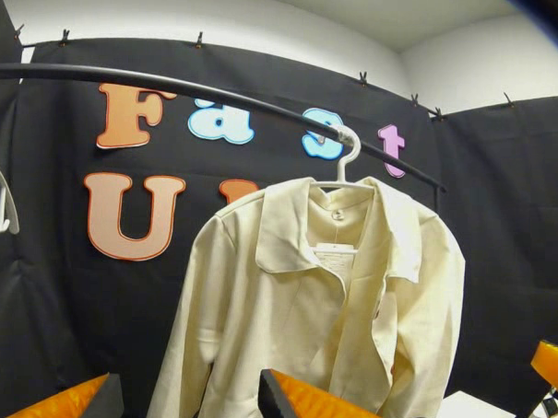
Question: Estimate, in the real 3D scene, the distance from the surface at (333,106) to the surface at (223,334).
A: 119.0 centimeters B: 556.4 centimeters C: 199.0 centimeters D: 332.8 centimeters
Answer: A

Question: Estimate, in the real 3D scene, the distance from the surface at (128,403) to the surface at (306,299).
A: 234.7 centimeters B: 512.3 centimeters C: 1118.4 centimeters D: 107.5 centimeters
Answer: D

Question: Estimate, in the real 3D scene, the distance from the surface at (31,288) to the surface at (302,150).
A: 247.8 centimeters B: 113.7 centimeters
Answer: B

